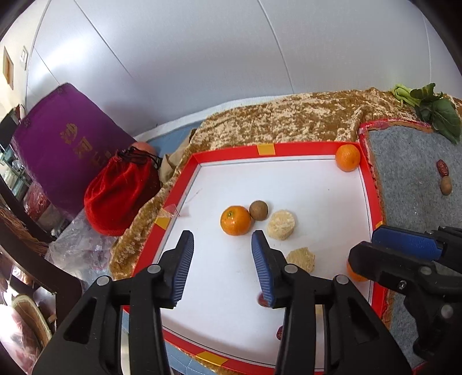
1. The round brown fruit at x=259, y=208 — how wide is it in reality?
roughly 2.1 centimeters
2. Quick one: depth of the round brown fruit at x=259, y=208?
roughly 18.7 centimeters
